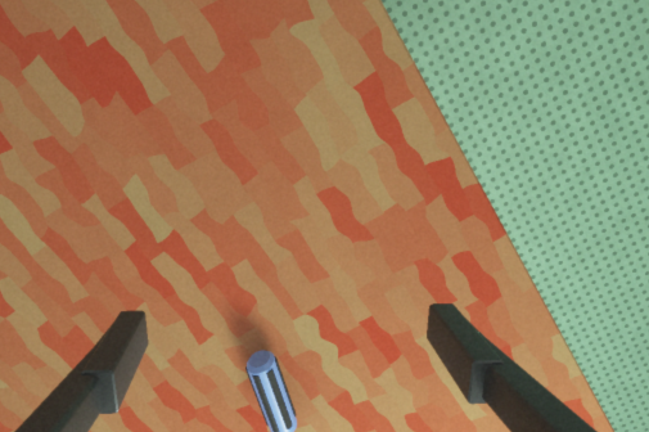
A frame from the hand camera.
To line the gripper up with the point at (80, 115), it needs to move 14 centimeters left.
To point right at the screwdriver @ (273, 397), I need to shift 0 centimeters left and 15 centimeters down.
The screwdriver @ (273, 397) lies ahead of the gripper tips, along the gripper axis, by 12 centimeters.
